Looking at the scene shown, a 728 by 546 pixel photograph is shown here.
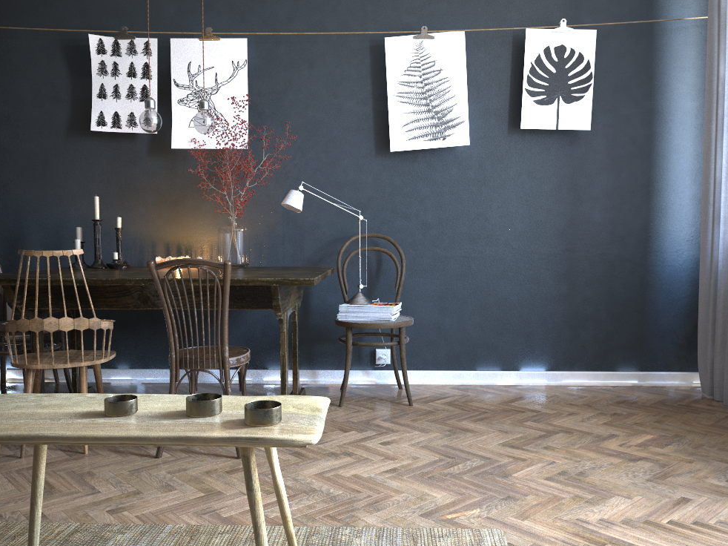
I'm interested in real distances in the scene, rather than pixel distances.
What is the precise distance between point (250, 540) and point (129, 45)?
3.09 meters

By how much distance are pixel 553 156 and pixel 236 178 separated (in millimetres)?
1879

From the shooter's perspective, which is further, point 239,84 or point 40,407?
point 239,84

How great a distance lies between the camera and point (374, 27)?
3.94 m

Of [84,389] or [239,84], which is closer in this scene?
[84,389]

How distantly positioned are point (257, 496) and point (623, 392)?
3.08 meters

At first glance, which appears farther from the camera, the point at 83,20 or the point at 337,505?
the point at 83,20

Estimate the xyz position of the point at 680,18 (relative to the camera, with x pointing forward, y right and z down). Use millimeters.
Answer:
(3764, 1805, -1446)

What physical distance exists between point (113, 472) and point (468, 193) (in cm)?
249

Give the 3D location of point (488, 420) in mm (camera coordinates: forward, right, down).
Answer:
(3218, 610, 723)

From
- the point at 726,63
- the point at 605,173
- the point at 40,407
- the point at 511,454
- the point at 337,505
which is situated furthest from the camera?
the point at 605,173

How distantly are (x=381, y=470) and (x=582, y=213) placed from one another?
2201mm

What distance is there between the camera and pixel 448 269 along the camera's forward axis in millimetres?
4002

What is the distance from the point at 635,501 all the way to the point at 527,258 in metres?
1.96

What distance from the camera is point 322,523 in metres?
2.06

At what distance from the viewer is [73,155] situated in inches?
159

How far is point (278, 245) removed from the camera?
4.03 m

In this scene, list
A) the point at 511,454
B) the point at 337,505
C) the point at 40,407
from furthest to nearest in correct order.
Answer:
the point at 511,454 > the point at 337,505 > the point at 40,407

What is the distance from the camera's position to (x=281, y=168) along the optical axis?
4.00 m

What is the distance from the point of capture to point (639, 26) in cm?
388

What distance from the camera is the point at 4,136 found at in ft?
13.3

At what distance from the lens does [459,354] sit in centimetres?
403

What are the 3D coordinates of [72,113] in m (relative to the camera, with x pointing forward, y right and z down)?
(4.04, -1.78, -0.97)
